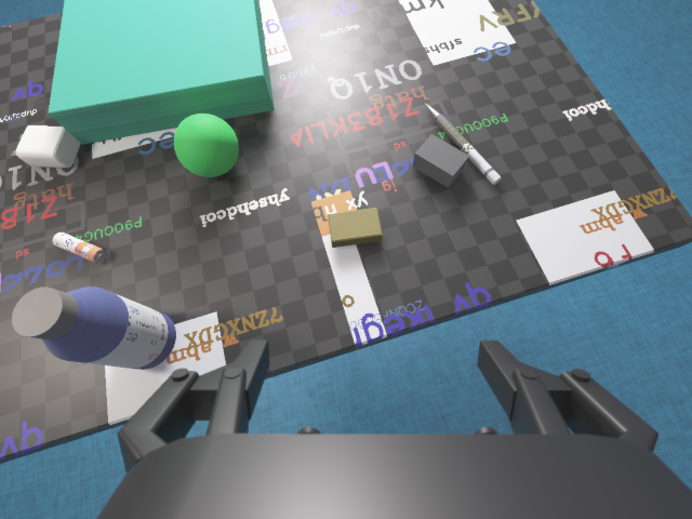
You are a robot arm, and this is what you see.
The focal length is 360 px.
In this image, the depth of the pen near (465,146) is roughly 37cm.
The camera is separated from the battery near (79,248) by 35cm.
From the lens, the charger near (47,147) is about 38cm away.
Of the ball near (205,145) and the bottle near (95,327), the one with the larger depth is the ball.
